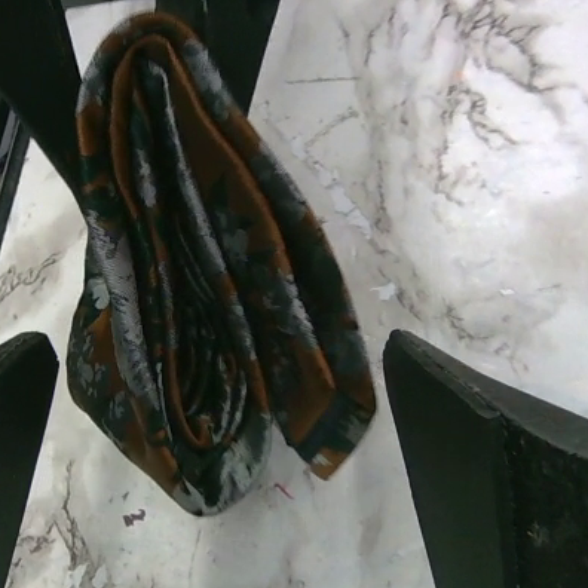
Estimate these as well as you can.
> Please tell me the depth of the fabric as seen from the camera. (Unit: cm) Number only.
14.8
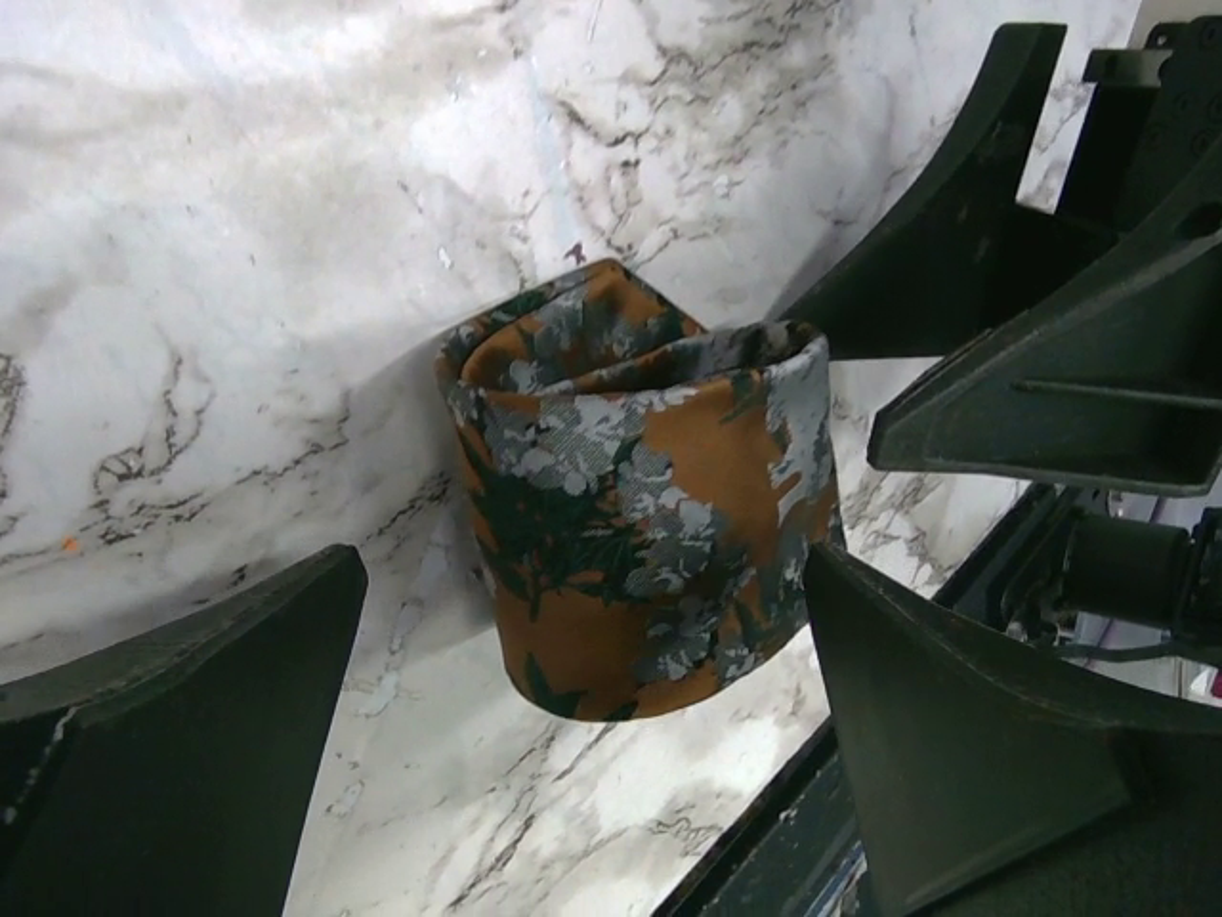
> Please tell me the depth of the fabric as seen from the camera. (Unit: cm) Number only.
13.8
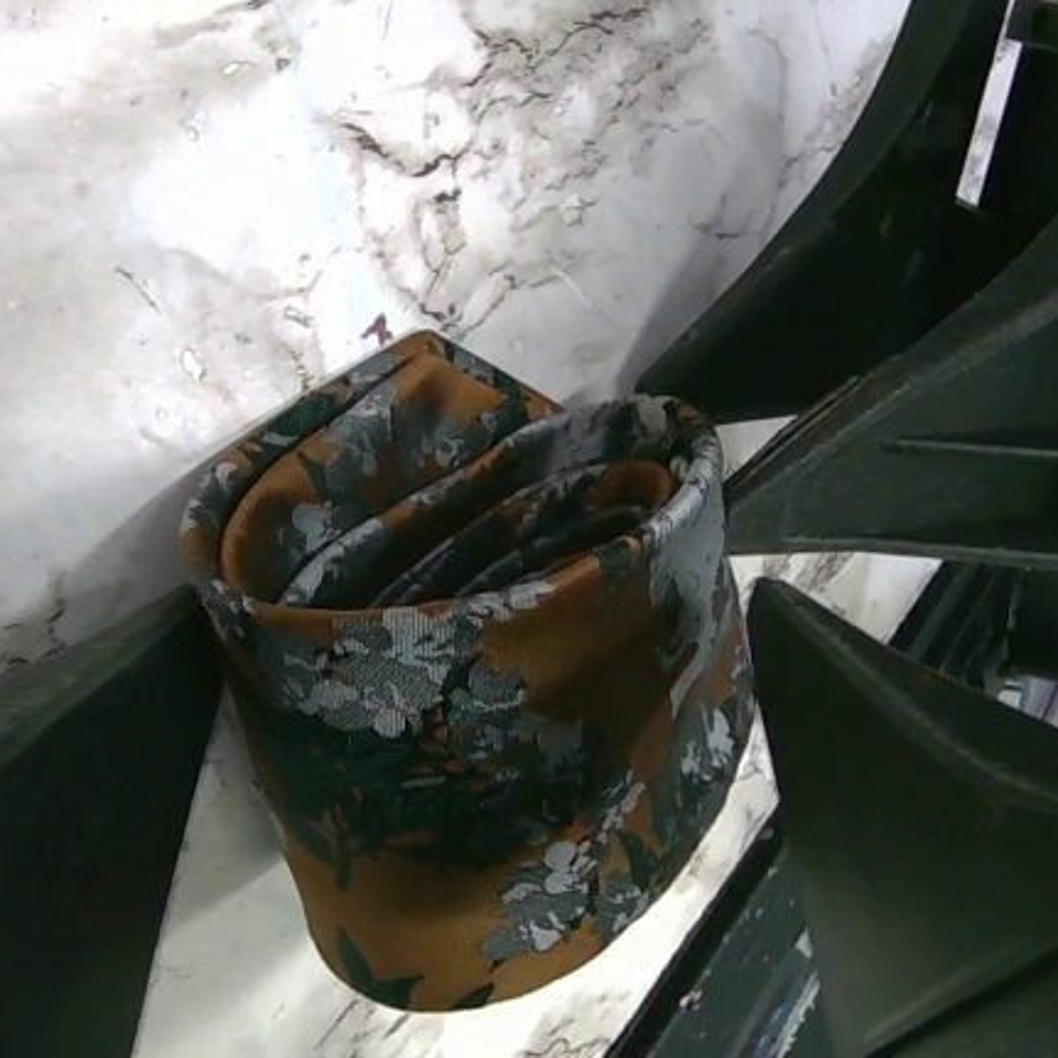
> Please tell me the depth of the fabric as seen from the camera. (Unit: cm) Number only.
13.0
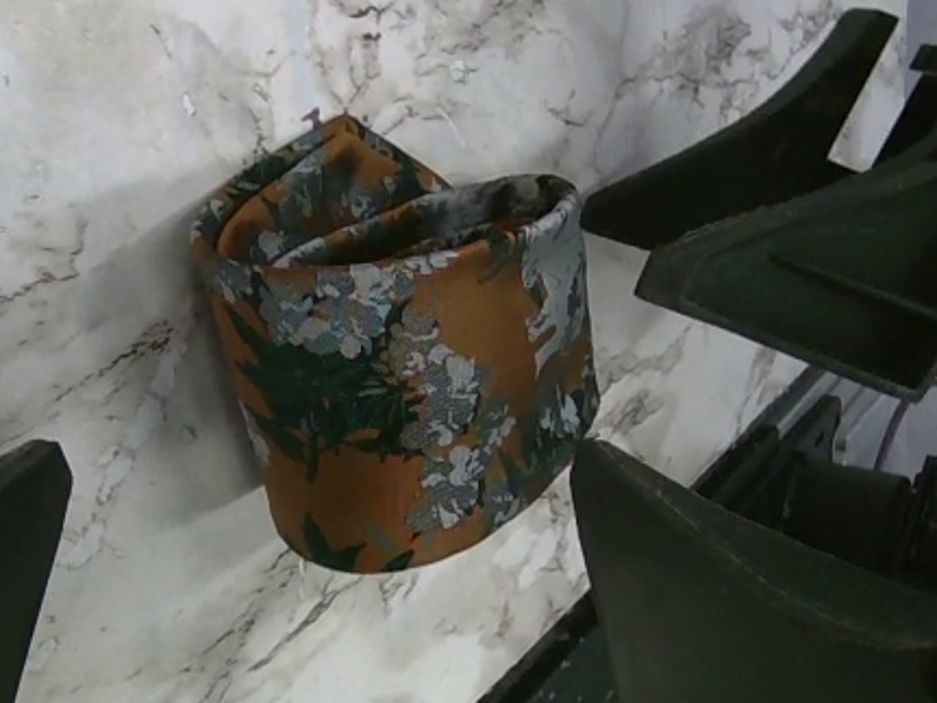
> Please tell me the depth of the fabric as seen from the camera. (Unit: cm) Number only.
16.5
